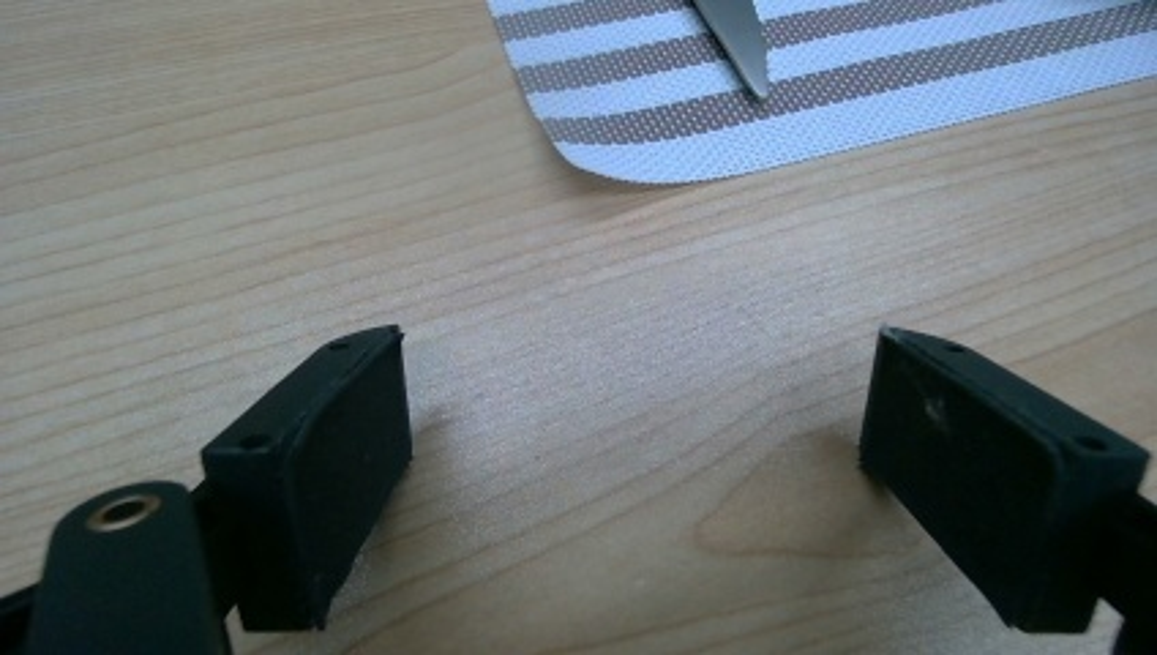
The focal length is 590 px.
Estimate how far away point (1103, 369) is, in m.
0.112
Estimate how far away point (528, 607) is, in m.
0.092
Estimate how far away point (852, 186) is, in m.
0.132
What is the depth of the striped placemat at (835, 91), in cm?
14.7
